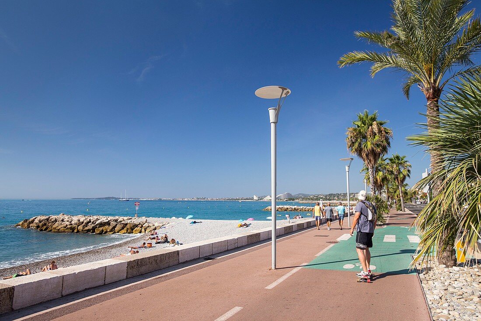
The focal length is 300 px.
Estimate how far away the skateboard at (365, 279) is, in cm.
615.6
